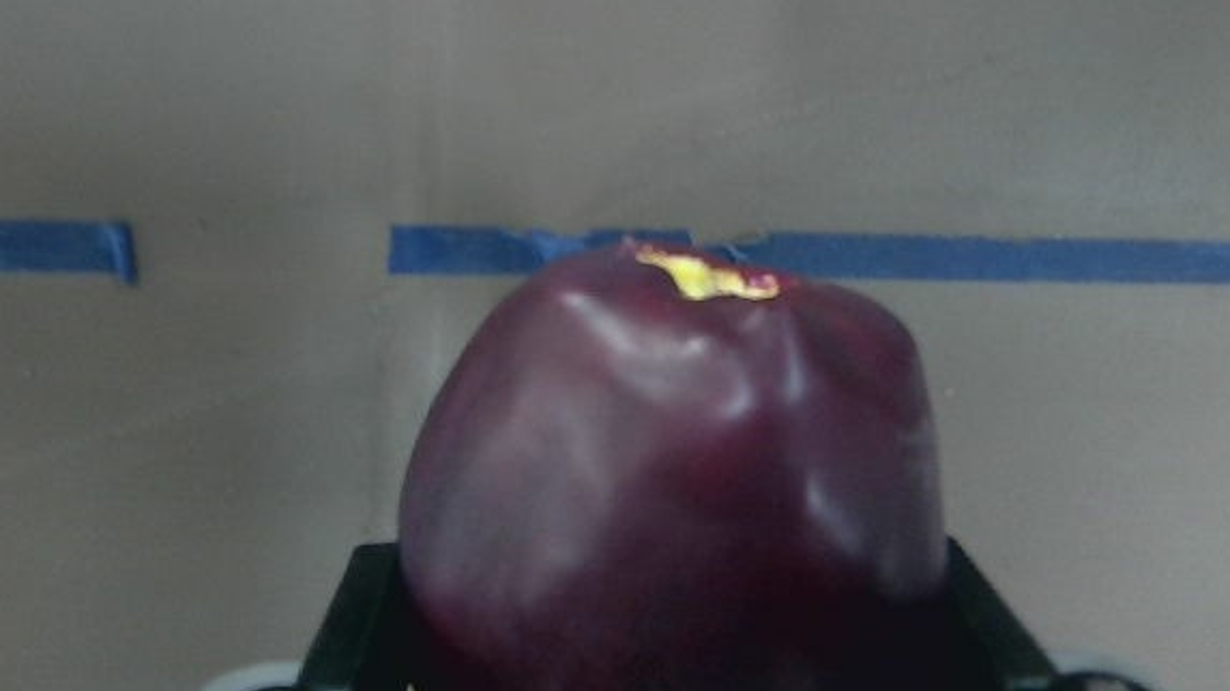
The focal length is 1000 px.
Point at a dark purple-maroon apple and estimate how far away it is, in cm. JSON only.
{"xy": [675, 518], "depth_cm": 13.0}
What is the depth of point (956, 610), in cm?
12.8
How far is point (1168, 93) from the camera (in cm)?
21.0
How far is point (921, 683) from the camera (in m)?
0.137
